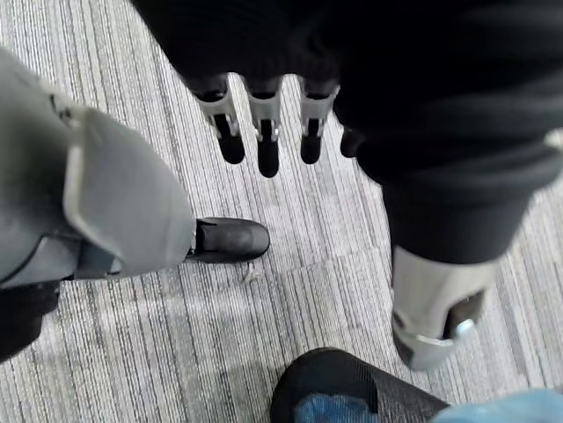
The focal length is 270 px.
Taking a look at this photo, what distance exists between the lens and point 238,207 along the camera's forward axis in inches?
17.12

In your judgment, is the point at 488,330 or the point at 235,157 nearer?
the point at 235,157

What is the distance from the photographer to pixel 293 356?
423 millimetres

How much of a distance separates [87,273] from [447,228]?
0.133m

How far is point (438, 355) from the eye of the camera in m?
0.076

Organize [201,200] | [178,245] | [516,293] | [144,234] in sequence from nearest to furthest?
[144,234], [178,245], [201,200], [516,293]

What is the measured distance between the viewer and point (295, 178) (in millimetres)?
471

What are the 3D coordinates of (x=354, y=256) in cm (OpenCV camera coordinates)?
(11.6, 6.9, 48.2)

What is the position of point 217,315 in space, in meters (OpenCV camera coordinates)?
(-0.110, 0.147, 0.403)

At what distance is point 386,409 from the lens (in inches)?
10.63

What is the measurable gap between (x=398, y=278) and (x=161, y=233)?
12.9 cm

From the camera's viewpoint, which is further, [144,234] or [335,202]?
[335,202]

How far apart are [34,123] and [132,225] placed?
5.0cm

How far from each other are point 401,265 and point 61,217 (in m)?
0.106

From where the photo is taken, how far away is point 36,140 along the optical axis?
77 mm

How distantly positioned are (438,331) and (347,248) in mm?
417

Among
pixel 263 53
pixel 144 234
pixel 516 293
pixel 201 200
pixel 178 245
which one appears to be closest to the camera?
pixel 263 53

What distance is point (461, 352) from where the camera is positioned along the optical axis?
49.6 cm

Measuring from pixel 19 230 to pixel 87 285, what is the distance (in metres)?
0.366

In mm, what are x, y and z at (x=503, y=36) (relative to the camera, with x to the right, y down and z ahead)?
(32, -27, 39)

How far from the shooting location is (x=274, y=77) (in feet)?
0.259

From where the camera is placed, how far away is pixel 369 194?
0.512 metres

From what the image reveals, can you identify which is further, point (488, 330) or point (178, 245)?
point (488, 330)
